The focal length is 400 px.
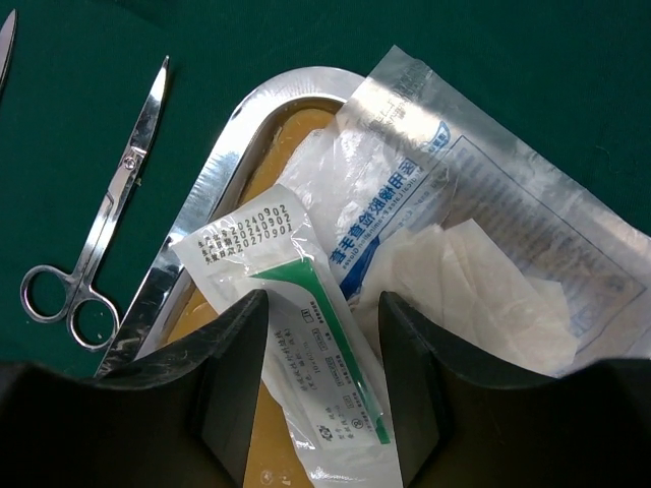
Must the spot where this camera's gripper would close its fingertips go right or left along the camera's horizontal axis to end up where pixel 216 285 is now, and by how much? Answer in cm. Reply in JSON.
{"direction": "left", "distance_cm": 3.8}

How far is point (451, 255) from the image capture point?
0.443 ft

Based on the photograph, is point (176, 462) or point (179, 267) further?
point (179, 267)

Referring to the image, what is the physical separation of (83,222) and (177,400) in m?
0.15

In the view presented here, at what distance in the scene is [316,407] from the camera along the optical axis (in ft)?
0.52

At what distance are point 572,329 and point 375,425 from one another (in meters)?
0.08

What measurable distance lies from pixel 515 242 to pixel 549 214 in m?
0.01

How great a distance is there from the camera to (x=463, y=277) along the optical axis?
135 mm

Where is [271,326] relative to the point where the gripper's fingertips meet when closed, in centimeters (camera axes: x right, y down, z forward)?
(-1.7, 1.3, 0.1)

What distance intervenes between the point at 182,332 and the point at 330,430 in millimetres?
75

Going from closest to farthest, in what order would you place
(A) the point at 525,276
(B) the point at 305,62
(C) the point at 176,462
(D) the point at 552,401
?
(D) the point at 552,401, (C) the point at 176,462, (A) the point at 525,276, (B) the point at 305,62

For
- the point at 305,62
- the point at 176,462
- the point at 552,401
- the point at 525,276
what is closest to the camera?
the point at 552,401

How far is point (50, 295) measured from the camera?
0.19m

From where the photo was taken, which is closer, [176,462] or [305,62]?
[176,462]

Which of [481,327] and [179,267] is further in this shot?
[179,267]

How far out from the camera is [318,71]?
147mm

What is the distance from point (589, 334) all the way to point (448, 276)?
5.3 centimetres

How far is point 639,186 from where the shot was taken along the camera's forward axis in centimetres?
14.6

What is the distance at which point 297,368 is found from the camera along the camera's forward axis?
0.15 meters

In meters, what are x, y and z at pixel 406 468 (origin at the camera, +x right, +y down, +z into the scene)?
(0.020, 0.055, 0.097)

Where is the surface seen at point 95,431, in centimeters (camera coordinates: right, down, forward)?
(-2.7, 2.2, 4.7)

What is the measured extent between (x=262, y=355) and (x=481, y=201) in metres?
0.09

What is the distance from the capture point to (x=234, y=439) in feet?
0.33

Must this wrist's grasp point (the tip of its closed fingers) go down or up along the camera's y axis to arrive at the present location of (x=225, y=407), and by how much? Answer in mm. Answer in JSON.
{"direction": "down", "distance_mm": 19}

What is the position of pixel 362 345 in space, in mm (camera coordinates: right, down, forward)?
(14, 37, 144)

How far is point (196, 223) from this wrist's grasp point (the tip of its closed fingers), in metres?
0.05

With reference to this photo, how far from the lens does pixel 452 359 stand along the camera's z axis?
8.0 centimetres
